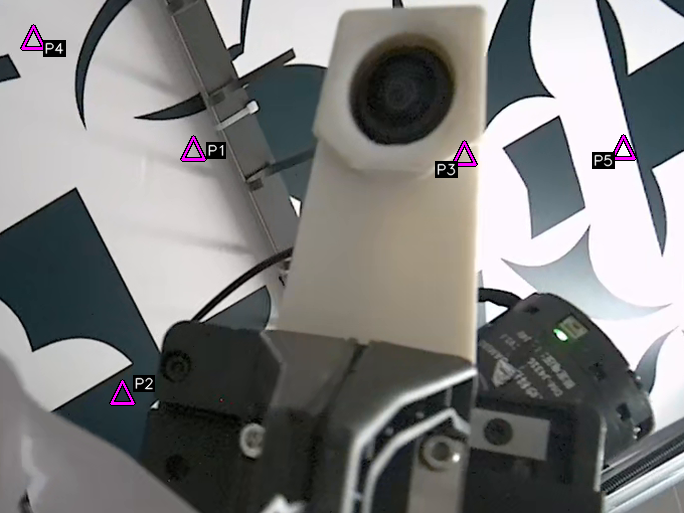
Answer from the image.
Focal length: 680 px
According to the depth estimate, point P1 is 64.0 cm from the camera.
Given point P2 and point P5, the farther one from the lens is point P5.
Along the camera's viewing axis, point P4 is 56.9 cm out.
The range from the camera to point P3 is 17.0 cm.
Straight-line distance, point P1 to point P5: 42.8 cm.
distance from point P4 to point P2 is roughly 31.6 cm
